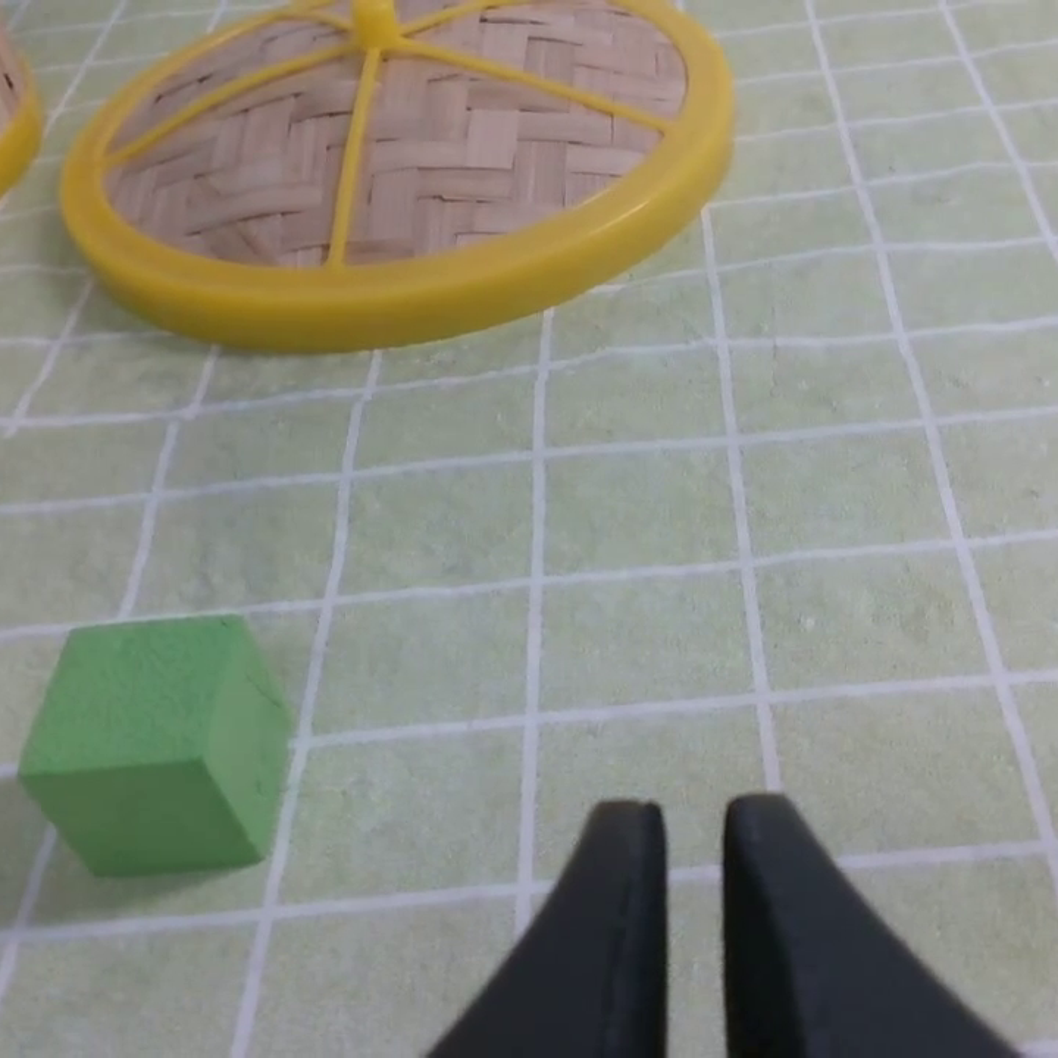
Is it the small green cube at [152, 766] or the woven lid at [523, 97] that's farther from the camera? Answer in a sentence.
Between the small green cube at [152, 766] and the woven lid at [523, 97], the one lying at greater depth is the woven lid.

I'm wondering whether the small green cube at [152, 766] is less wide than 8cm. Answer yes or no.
yes

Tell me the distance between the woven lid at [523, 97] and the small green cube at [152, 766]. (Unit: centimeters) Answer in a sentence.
The Euclidean distance from the woven lid at [523, 97] to the small green cube at [152, 766] measures 26.2cm.

